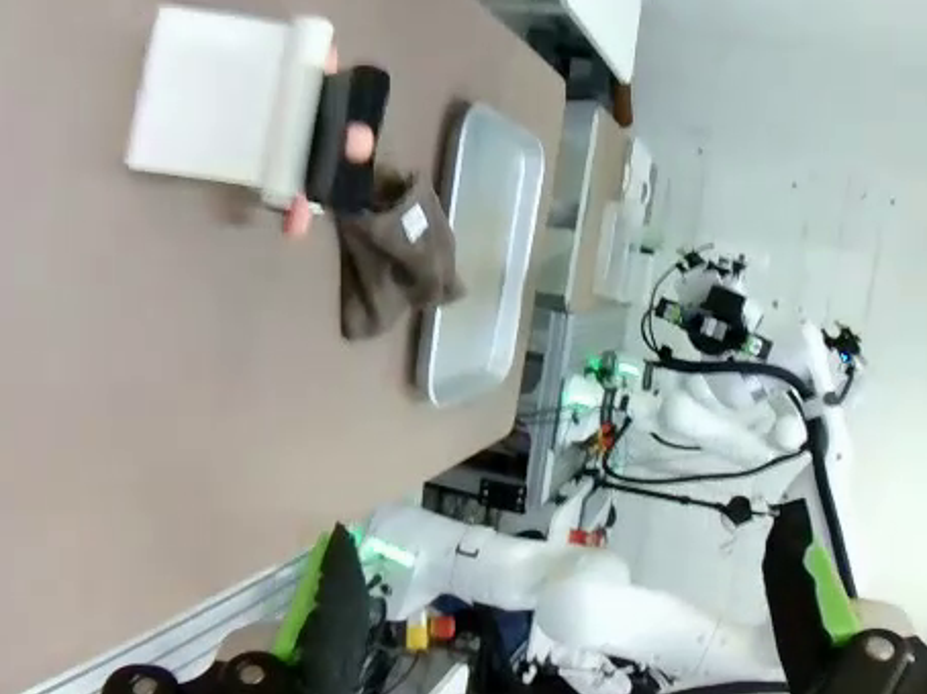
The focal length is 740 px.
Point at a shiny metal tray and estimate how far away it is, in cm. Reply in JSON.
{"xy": [493, 178], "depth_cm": 95.7}
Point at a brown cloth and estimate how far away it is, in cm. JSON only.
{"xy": [397, 245], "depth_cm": 65.0}
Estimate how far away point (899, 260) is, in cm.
332.0
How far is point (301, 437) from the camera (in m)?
0.637
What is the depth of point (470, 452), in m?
1.046
